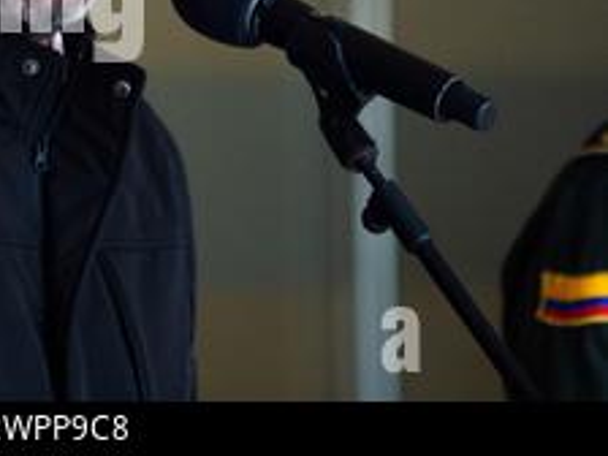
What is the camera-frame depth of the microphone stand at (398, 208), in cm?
423.1
